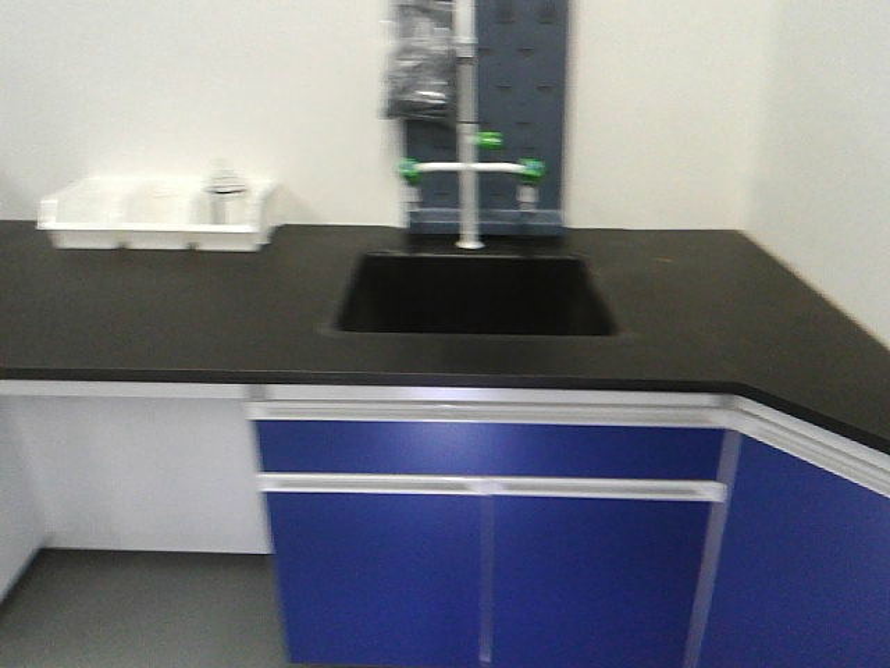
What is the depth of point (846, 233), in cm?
119.2
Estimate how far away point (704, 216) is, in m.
1.717
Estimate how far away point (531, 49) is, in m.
1.534
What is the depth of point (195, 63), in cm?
160.3
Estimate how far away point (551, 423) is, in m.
1.139
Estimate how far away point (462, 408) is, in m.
1.135
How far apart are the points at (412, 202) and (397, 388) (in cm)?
70.2
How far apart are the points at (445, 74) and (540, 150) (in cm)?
28.3
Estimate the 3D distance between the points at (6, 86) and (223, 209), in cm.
54.5
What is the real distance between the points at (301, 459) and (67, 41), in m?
1.149
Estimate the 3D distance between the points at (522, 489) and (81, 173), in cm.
133.1
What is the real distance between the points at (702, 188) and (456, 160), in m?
0.635
